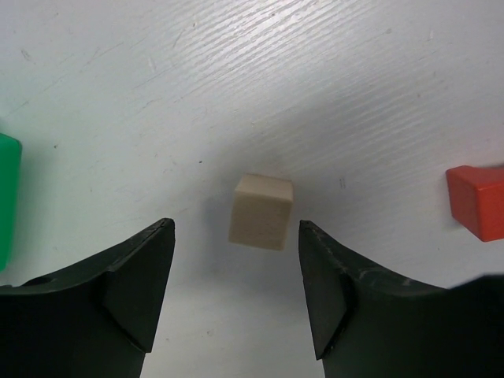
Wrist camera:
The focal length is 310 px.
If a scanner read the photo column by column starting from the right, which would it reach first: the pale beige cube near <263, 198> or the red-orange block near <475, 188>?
The red-orange block.
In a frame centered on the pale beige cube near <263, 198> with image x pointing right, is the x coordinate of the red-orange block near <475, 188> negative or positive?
Positive.
